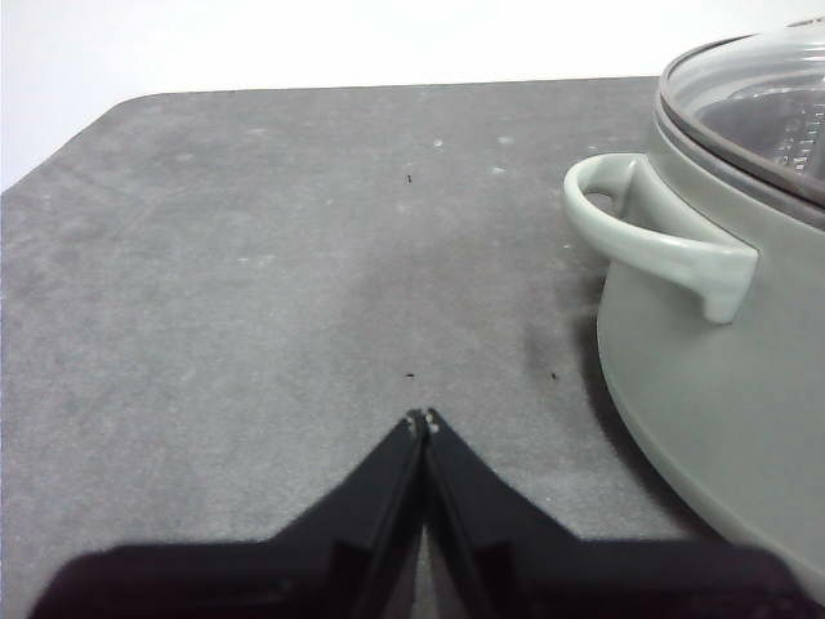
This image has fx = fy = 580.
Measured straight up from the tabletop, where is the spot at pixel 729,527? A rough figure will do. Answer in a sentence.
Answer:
Measured up from the tabletop, the spot at pixel 729,527 is at 0.03 metres.
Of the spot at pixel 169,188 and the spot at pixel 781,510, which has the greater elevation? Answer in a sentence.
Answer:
Of the spot at pixel 169,188 and the spot at pixel 781,510, the spot at pixel 781,510 is higher.
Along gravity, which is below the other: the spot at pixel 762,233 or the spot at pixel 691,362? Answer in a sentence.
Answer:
The one that's lower is the spot at pixel 691,362.
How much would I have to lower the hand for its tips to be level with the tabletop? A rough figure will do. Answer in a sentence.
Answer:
The tool tip's height over the tabletop is 0.11 metres.
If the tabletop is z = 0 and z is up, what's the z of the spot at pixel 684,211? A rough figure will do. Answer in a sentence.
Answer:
Relative to the tabletop, the height of the spot at pixel 684,211 is 0.12 metres.
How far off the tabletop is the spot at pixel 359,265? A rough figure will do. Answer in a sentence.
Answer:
The spot at pixel 359,265 is 0.00 metres above the tabletop.
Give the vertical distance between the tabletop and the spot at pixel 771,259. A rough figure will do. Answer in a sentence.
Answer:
Relative to the tabletop, the height of the spot at pixel 771,259 is 0.12 metres.
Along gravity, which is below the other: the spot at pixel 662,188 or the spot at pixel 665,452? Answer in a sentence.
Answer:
The one that's lower is the spot at pixel 665,452.
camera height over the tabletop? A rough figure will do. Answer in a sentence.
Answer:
The lens's height over the tabletop is 0.21 metres.
